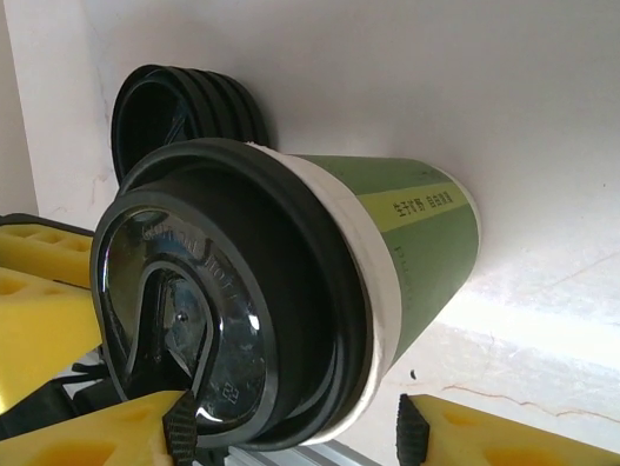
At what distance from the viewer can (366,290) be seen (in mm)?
108

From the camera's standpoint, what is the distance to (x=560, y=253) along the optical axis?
0.583 feet

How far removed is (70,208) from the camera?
0.473 m

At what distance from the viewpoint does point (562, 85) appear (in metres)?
0.167

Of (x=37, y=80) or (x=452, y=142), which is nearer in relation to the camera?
(x=452, y=142)

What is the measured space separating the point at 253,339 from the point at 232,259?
0.020 metres

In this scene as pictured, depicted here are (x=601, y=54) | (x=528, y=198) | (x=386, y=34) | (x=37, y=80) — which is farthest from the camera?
(x=37, y=80)

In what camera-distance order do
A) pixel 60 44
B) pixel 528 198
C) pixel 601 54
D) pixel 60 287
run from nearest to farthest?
pixel 60 287
pixel 601 54
pixel 528 198
pixel 60 44

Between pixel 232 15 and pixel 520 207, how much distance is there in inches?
7.42

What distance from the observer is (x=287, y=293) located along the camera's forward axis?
0.100 metres

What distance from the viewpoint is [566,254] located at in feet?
0.579

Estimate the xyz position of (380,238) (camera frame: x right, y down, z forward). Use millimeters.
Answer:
(18, 1, 118)

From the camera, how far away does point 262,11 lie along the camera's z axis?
0.821 feet

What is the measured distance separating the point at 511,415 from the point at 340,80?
0.172 meters

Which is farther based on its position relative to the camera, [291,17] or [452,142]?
[291,17]

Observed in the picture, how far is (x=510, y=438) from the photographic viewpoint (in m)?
0.071

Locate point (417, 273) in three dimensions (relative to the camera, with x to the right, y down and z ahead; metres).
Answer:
(0.030, 0.011, 0.131)

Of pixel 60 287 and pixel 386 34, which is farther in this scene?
pixel 386 34

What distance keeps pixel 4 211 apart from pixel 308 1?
0.528 meters

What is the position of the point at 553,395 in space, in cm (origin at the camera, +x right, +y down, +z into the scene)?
(9.9, 6.6, 18.9)

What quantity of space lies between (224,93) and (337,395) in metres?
0.179

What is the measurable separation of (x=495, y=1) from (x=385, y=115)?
0.200 feet

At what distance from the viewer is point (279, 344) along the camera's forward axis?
0.098 metres
